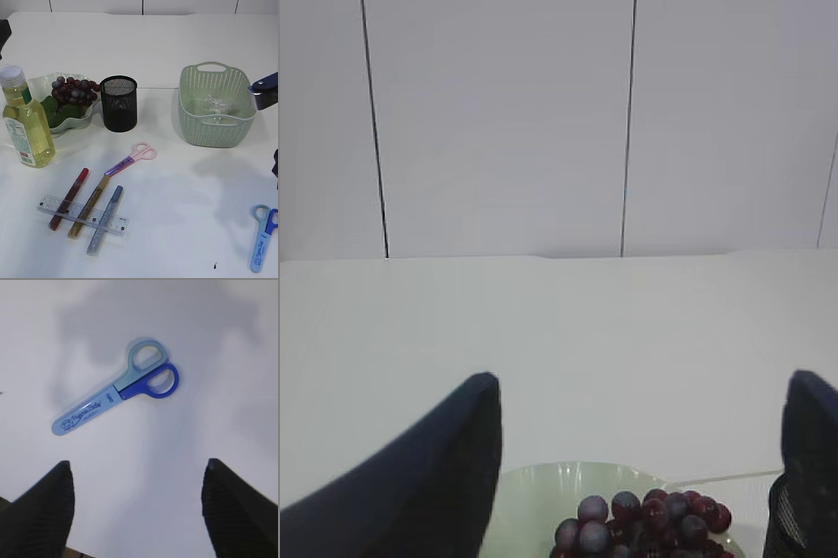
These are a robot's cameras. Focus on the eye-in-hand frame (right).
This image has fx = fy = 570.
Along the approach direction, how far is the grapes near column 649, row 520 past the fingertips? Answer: The grapes near column 649, row 520 is 17.0 cm ahead.
